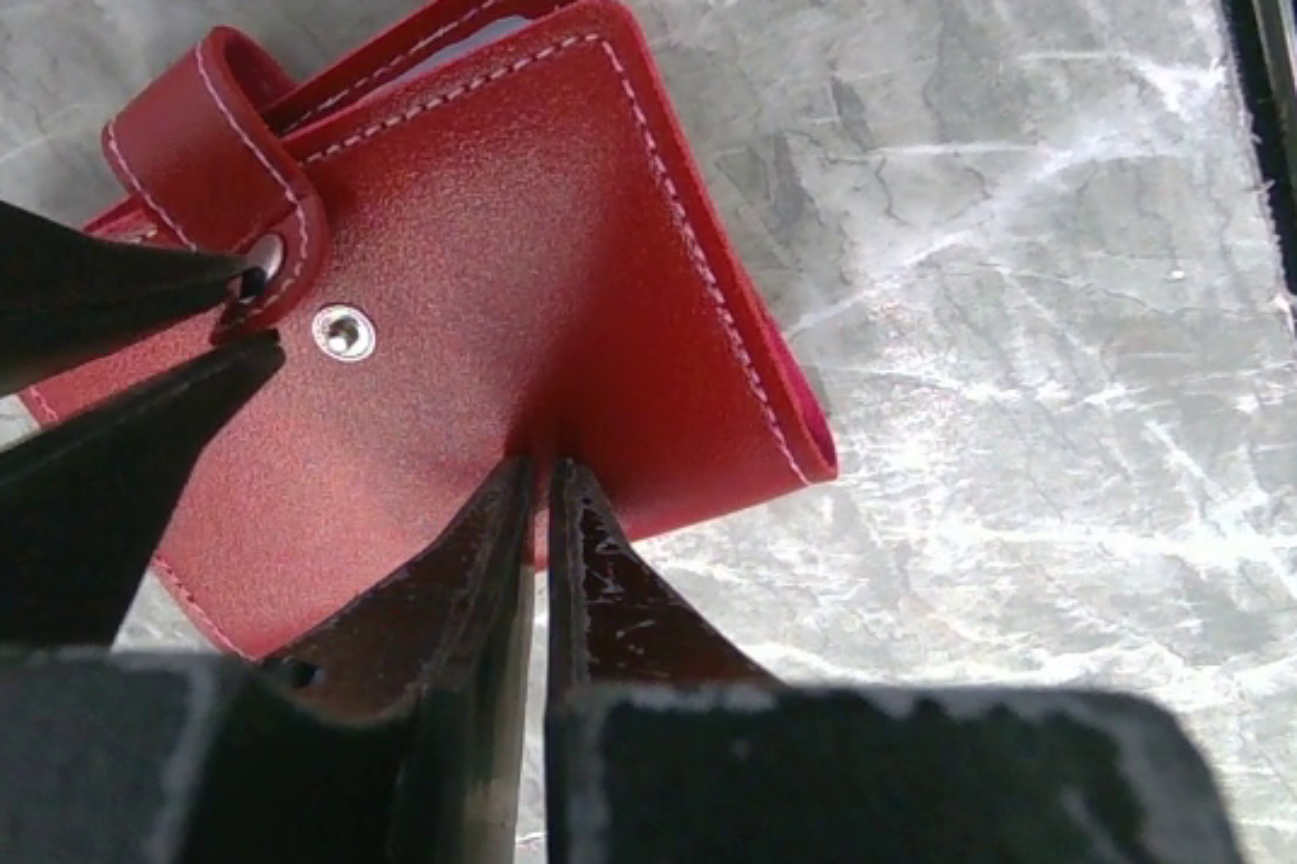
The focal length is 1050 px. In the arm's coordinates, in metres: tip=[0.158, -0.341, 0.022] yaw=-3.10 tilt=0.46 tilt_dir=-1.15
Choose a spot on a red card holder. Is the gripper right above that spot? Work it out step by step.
Red card holder: pixel (475, 194)
Going straight down, the gripper lands at: (567, 435)
Error right in the image ≈ -0.006 m
Error up in the image ≈ 0.044 m
Image right, in the arm's axes = (cos(yaw), sin(yaw)) = (cos(-3.10), sin(-3.10)) = (-0.999, -0.042)
Image up, in the arm's axes = (-sin(yaw), cos(yaw)) = (0.042, -0.999)
Move = error right · image right + error up · image up = -0.006 · (-0.999, -0.042) + 0.044 · (0.042, -0.999) = (0.008, -0.044) m
Target = tip + move = (0.158, -0.341) + (0.008, -0.044) = (0.166, -0.385) m
Length of the move = √(0.008² + (-0.044)²) = 0.045 m
Lined up (within 0.02 m)? 0.045 ≥ 0.02, so no
